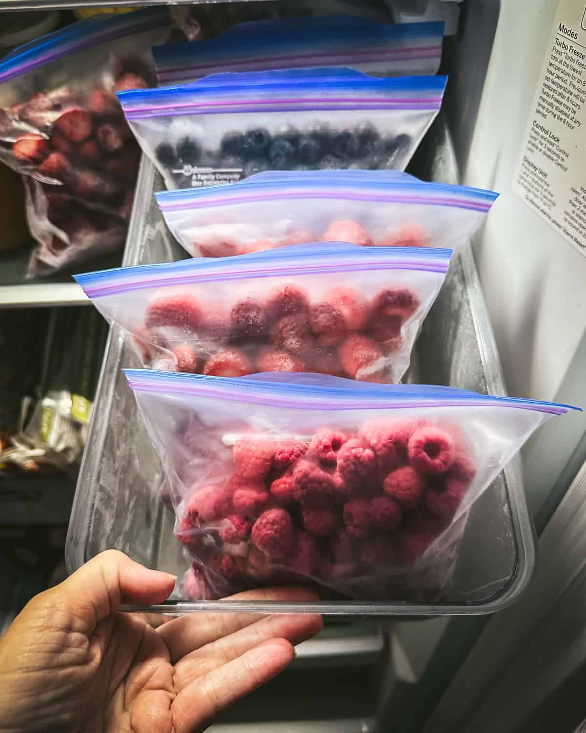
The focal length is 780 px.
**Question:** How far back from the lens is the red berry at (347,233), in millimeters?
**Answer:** The red berry at (347,233) sits about 369 millimeters away.

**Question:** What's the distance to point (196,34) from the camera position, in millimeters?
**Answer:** Approximately 427 millimeters.

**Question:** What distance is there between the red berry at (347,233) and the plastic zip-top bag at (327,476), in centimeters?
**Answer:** I get 12.2 centimeters.

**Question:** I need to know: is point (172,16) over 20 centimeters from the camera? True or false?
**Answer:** true

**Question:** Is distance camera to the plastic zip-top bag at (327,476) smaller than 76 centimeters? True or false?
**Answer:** true

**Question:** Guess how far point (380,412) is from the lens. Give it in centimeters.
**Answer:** That's 30.9 centimeters.

